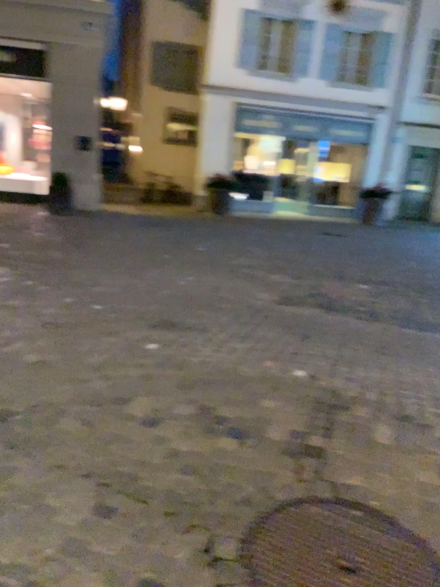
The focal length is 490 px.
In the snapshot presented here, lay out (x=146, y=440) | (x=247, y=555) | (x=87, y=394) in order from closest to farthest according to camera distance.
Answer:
(x=247, y=555) → (x=146, y=440) → (x=87, y=394)

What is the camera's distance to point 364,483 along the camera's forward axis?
85.5 inches

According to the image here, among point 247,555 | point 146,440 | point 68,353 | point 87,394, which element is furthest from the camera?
point 68,353

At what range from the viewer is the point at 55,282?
474 cm

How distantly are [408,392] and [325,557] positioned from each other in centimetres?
160

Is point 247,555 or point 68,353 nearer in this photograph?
point 247,555

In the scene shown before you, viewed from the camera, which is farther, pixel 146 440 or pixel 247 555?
pixel 146 440

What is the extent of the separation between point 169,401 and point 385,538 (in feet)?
4.24

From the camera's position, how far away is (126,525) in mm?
1811

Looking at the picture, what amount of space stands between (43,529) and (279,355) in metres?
2.08

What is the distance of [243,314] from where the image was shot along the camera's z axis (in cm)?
437

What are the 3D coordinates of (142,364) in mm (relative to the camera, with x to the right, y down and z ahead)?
(-495, 498, 3158)

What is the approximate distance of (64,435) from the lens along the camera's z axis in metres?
2.33

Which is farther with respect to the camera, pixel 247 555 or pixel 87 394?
pixel 87 394

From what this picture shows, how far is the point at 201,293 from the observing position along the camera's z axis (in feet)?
16.0

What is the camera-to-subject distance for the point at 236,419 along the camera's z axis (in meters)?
2.60

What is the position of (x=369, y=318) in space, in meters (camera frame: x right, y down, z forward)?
(1.42, 0.30, 4.66)

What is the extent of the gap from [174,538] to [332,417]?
1.23 metres

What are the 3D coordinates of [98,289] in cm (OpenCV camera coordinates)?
(-115, 2, 467)

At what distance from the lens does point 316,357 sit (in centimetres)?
353

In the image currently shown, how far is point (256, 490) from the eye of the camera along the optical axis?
6.80 ft

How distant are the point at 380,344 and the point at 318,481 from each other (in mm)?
2048

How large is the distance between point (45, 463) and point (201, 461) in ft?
2.23
